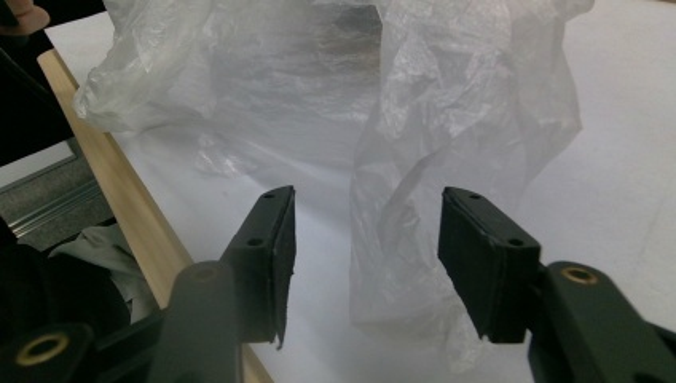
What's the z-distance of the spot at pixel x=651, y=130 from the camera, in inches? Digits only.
9.1
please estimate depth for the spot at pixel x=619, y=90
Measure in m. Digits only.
0.263
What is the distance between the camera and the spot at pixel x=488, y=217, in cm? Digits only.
8.1
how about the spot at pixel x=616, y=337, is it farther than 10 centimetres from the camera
No
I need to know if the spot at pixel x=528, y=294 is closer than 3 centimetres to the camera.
No
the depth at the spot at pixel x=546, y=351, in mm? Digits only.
64
